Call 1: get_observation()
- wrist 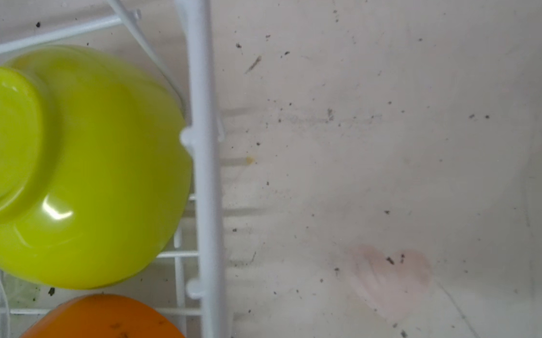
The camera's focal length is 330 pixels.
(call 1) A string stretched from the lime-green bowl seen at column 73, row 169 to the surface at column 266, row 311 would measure 4.4 inches.
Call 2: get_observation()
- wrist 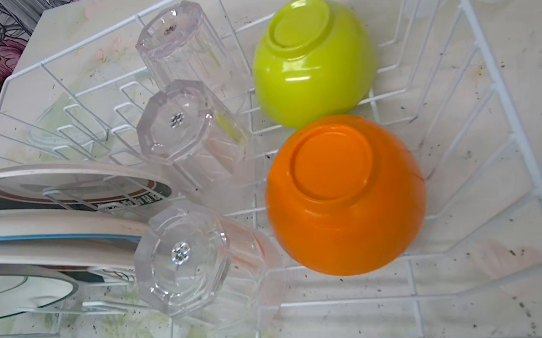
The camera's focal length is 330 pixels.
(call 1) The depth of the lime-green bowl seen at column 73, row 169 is 4.0 inches.
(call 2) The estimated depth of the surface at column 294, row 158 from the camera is 9.0 inches.
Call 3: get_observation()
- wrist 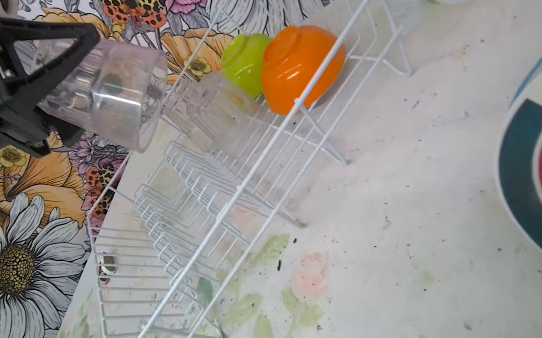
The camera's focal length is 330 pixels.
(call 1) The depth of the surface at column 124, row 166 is 4.4 inches.
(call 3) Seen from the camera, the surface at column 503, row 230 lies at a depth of 9.9 inches.
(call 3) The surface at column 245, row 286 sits 14.7 inches from the camera.
